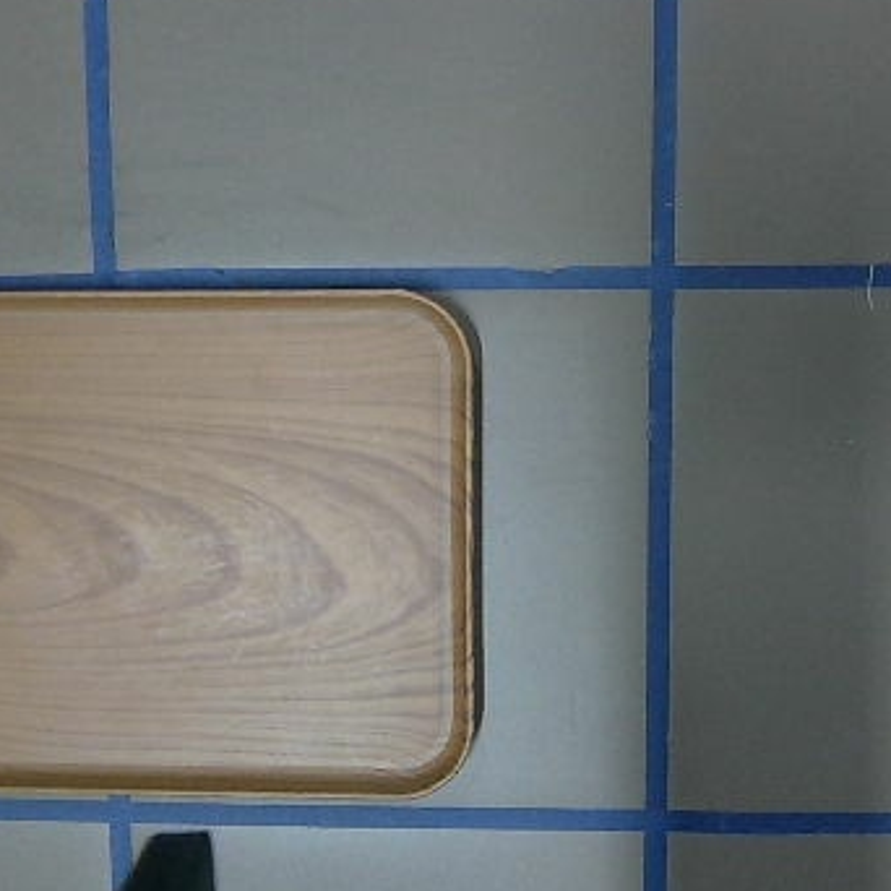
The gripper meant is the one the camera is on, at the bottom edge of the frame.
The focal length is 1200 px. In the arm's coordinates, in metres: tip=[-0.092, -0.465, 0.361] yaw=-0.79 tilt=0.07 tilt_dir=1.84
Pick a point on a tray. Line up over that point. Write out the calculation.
Tray: at (113, 543)
Spot straight below the gripper: (559, 494)
Error right in the image: about -0.198 m
Error up in the image: about -0.022 m
Image right, in the arm's axes = (cos(yaw), sin(yaw)) = (cos(-0.79), sin(-0.79)) = (0.704, -0.710)
Image up, in the arm's axes = (-sin(yaw), cos(yaw)) = (0.710, 0.704)
Move = error right * image right + error up * image up = -0.198 * (0.704, -0.710) + (-0.022) * (0.710, 0.704) = (-0.155, 0.125) m
New position = tip + move = (-0.092, -0.465) + (-0.155, 0.125) = (-0.247, -0.340) m
Length of the move = sqrt((-0.155)^2 + 0.125^2) = 0.199 m
Lined up before moving (within 0.02 m)? 0.199 >= 0.02, so no
